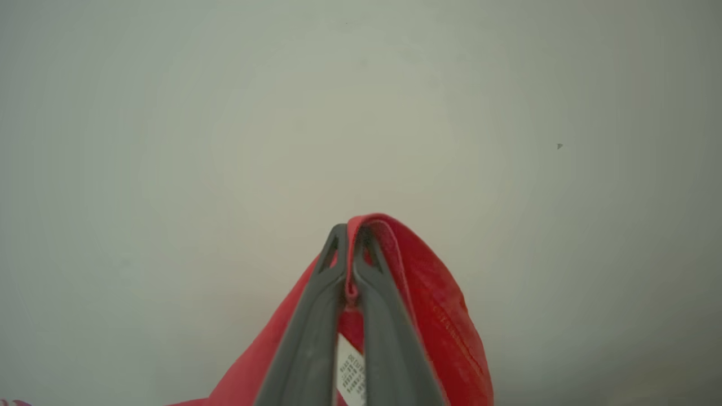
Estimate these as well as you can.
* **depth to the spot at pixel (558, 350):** 34.9 cm
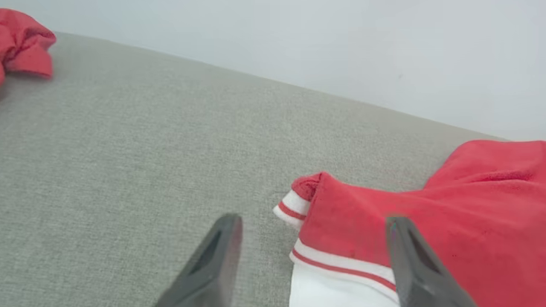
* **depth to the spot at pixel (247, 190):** 25.9 cm
